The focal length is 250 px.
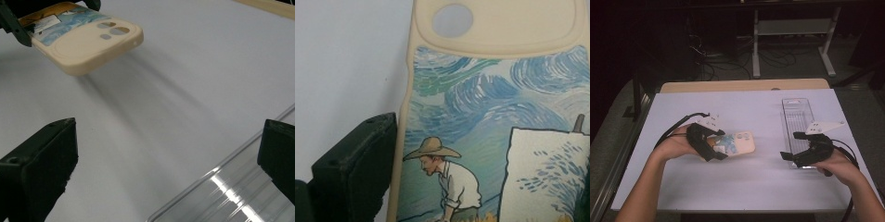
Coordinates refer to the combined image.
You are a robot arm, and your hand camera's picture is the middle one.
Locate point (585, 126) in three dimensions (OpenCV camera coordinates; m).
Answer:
(0.049, 0.005, 0.079)

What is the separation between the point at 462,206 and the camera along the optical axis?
0.076m

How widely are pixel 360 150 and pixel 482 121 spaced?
0.039 m

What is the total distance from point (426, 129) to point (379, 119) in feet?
0.053

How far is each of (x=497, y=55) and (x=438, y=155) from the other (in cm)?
4.3

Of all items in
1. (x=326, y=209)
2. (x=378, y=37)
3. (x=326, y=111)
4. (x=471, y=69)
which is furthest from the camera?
(x=378, y=37)

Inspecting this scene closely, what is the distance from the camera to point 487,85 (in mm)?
89

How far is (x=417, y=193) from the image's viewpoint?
8.0 centimetres

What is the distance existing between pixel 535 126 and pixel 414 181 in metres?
0.044

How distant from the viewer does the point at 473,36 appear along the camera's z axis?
0.318 feet

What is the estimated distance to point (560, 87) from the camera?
0.278ft

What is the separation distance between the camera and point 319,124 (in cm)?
21.3

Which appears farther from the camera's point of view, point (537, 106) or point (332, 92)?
point (332, 92)

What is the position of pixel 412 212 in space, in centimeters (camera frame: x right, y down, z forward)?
(-0.9, 3.1, 7.8)

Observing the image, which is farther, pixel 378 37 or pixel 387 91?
pixel 378 37

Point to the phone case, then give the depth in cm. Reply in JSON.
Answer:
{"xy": [499, 115], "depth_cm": 8.4}

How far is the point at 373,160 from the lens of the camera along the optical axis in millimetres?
77

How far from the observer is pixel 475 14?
101 millimetres
